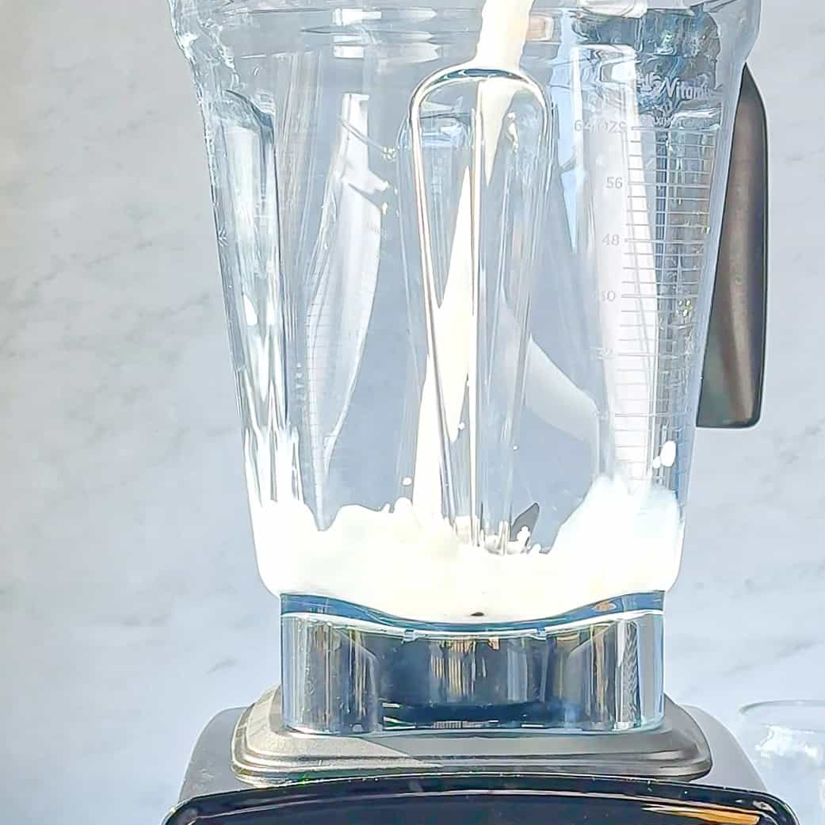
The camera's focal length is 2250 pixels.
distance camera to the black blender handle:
65.7 centimeters
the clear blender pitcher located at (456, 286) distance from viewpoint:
60.9 centimeters
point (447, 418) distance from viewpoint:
61.0 centimeters
